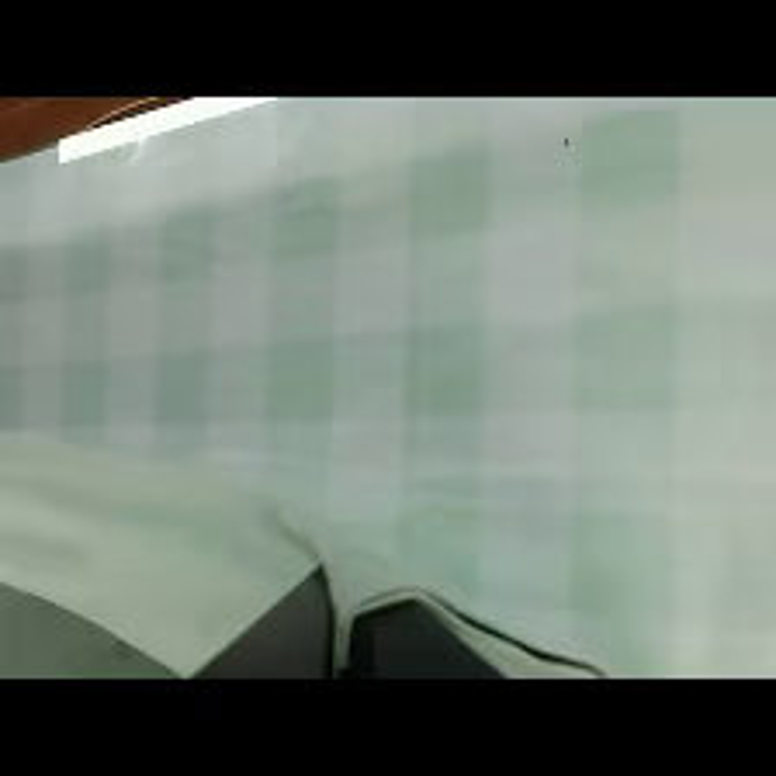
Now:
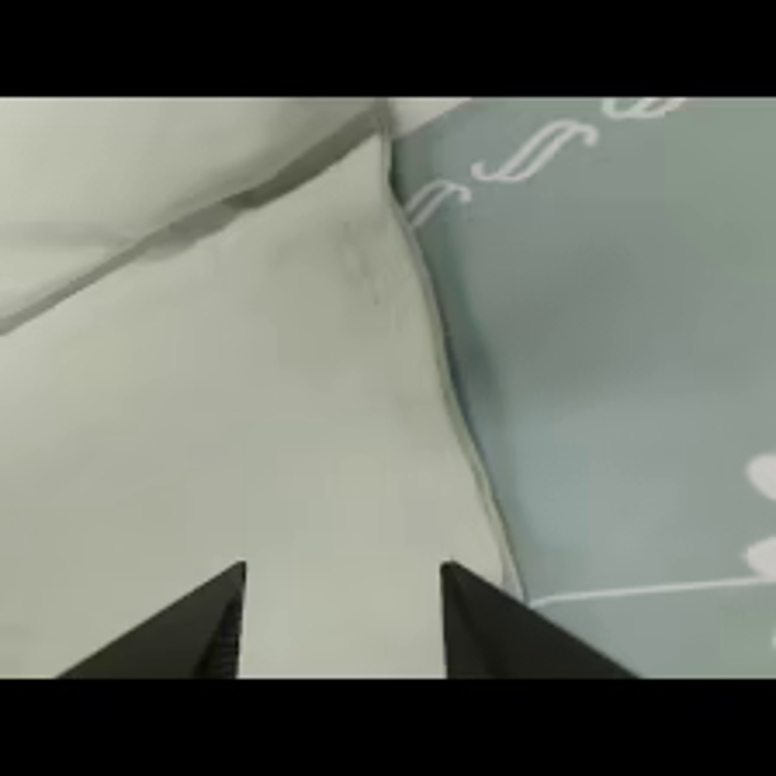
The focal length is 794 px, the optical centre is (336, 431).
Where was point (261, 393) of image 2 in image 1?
out of view
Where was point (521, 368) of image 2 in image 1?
out of view
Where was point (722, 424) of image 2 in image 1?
out of view
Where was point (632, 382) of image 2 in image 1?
out of view
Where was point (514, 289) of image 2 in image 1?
out of view
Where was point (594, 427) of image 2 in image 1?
out of view
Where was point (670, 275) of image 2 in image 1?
out of view
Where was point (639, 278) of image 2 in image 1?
out of view
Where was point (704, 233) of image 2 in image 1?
out of view
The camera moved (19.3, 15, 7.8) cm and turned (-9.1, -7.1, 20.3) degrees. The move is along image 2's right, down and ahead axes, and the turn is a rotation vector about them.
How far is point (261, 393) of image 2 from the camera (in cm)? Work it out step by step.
Match in image 1: out of view, so can't triangulate
Depth by eye ~ 28.6 cm
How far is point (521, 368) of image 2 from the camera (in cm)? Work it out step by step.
Match in image 1: out of view, so can't triangulate
Depth by eye ~ 23.0 cm
